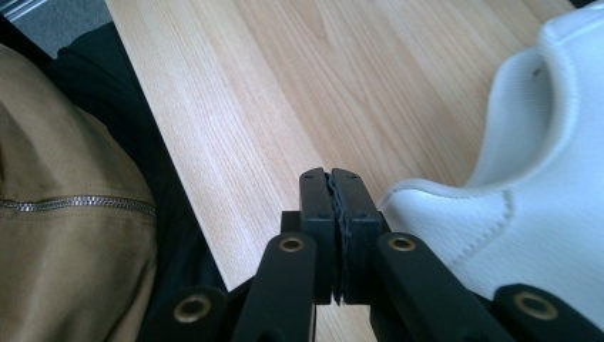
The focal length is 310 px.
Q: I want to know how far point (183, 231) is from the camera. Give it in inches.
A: 10.2 inches
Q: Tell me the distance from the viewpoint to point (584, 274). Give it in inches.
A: 3.1 inches
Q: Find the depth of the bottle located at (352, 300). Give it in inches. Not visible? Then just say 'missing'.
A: missing
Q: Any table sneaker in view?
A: yep
